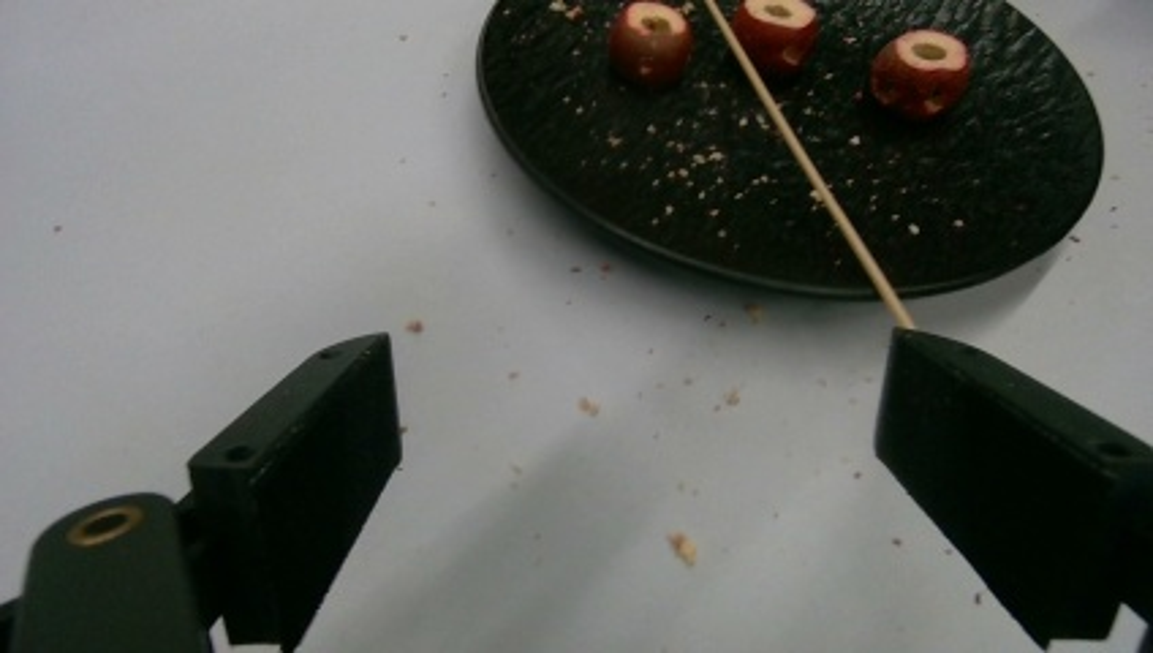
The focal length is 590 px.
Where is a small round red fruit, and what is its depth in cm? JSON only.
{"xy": [651, 34], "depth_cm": 20.3}
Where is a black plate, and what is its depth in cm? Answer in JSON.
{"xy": [966, 189], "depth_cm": 18.4}
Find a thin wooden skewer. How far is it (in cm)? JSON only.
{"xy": [874, 278], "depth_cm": 15.2}
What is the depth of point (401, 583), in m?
0.131
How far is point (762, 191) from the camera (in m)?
0.186
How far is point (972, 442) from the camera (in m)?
0.078
